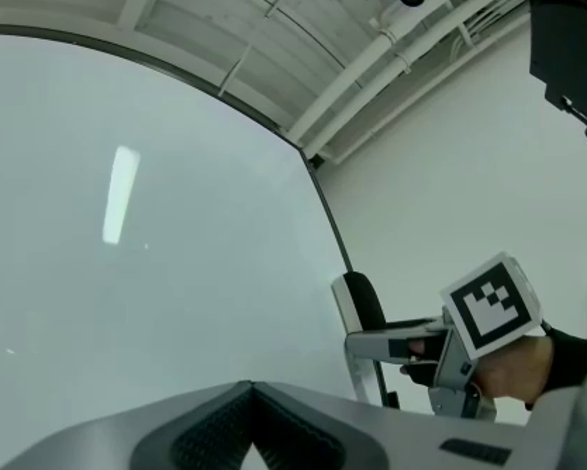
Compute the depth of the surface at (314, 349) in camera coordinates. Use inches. 8.1
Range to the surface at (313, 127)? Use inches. 58.1
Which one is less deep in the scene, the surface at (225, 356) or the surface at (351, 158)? surface at (225, 356)
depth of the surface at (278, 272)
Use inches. 9.3
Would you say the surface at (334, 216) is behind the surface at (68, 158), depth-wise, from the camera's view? yes
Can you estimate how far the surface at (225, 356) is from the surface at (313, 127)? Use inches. 62.7
